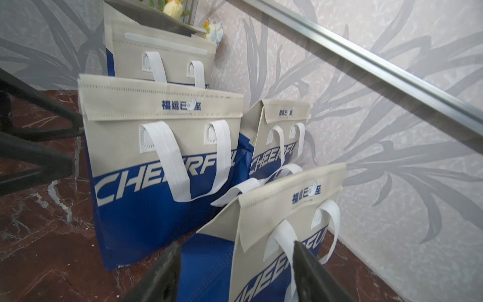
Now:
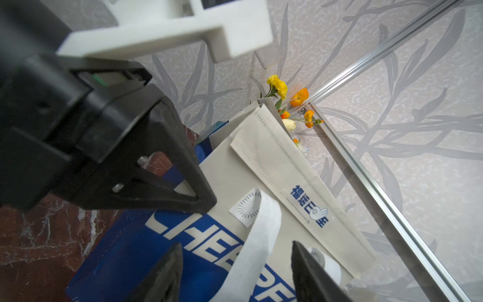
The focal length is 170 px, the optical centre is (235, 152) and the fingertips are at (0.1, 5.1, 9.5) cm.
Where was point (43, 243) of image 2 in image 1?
[27, 234]
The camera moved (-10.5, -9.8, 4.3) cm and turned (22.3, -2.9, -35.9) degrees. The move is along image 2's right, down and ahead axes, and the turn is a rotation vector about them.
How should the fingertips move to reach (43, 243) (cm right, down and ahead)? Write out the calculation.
Same point in image 1: (27, 234)
Lens distortion: small
Corrected for the turn = (27, 234) rotated by (-22.3, 2.9, 35.9) degrees = (-2, 159)
Parallax in y = 159 - 243 = -84 px
Pixels from centre = 159 - 152 = 7 px
Depth = (focal length × move down - pixels from centre × move ahead) / parallax = (170 × (-9.8) - 7 × 4.3) / (-84) = (-1666 - 30.1) / (-84) = -1696.1 / (-84) = 20.2 cm
Right of the camera ≈ -23.0 cm
Down from the camera ≈ 10.2 cm
Offset = (right, down, depth) - fingertips = (-23.0, 10.2, 20.2) - (0.1, 5.1, 9.5) = (-23.1, 5.1, 10.7) cm
Between the fingers? no
